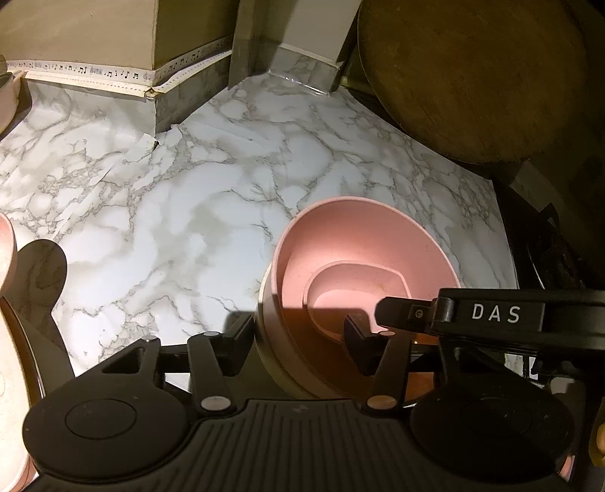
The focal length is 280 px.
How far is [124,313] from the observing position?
0.174 m

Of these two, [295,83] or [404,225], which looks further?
[295,83]

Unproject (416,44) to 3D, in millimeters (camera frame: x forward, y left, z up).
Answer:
(296, -166, 294)

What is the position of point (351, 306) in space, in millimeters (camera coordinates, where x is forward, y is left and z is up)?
(172, -32, -34)

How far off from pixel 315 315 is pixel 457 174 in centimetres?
41.0

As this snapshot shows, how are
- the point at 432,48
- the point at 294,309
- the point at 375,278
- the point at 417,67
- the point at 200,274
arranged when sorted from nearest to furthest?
the point at 294,309
the point at 375,278
the point at 200,274
the point at 432,48
the point at 417,67

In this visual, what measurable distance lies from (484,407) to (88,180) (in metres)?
0.323

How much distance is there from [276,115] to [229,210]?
0.583ft

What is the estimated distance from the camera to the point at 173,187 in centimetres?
24.2

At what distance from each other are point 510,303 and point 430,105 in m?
0.404

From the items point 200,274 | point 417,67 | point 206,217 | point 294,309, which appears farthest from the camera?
point 417,67

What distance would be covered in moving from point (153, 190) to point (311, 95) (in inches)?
11.86

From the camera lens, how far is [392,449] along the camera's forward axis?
45 mm

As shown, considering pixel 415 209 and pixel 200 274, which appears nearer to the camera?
pixel 200 274

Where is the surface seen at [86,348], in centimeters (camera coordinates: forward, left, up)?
(15.1, 15.1, -6.9)

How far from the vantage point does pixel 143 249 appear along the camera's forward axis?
203 mm

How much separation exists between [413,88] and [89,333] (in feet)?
1.610

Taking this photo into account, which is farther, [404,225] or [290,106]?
[290,106]

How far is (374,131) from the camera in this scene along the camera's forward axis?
1.311 feet

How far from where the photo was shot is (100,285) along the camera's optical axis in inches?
6.96

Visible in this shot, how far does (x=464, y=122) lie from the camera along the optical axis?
1.197 ft

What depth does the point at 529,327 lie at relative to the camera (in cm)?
6.8

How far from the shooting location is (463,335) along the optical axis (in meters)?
0.086
